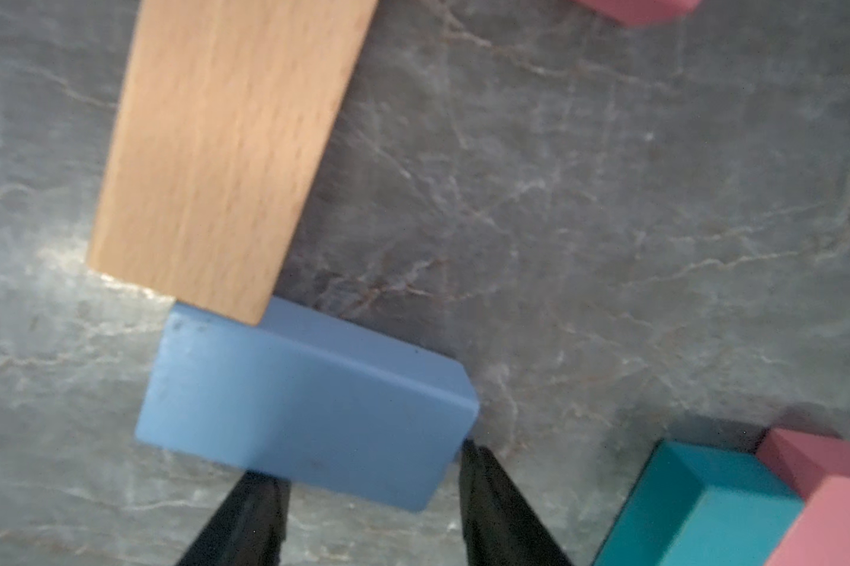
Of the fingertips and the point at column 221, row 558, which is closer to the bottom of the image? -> the point at column 221, row 558
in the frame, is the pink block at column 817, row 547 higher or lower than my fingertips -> lower
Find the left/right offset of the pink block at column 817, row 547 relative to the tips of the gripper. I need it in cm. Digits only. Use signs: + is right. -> 11.6
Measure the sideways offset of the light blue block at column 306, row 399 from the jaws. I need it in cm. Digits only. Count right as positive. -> -1.2
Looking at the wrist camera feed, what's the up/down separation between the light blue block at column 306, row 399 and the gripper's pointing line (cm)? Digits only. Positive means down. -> -3.1
